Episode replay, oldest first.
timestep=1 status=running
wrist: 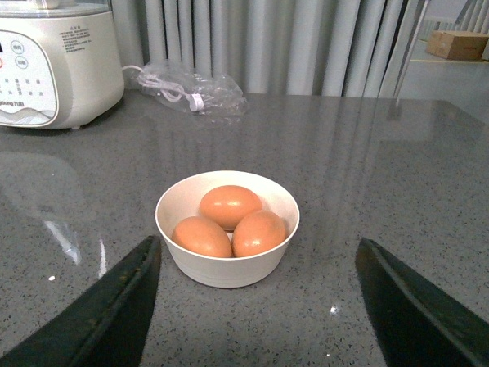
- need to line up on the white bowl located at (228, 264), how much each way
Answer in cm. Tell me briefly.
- Approximately 0.8 centimeters to the left and 9.9 centimeters down.
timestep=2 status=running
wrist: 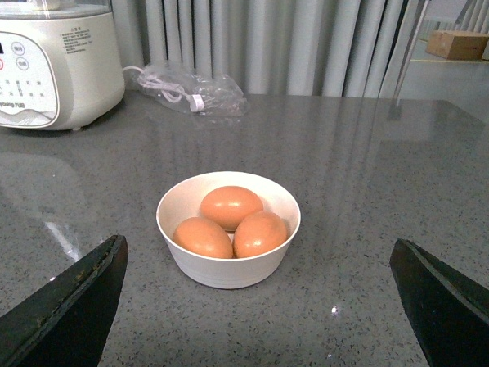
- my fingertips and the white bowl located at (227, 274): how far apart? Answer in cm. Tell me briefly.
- 14.8 centimeters, roughly.
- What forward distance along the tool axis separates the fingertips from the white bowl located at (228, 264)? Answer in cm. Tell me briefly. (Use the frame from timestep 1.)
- 9.1 centimeters in the pointing direction.
